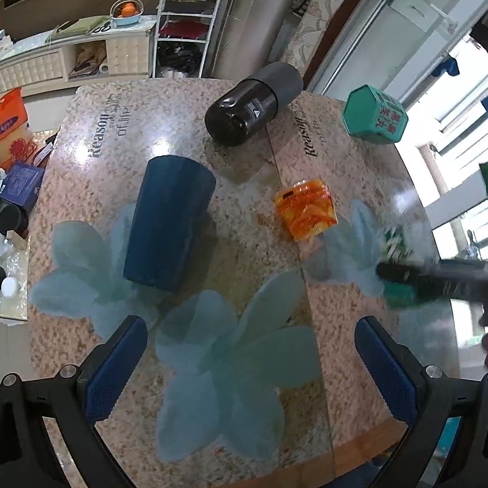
the green hexagonal box distance from lens	359 mm
true width of the orange packet	62 mm
spatial distance the orange packet at (307,208) to the green hexagonal box at (376,115)	268 mm
the dark blue cup-the black flask closer to camera	The dark blue cup
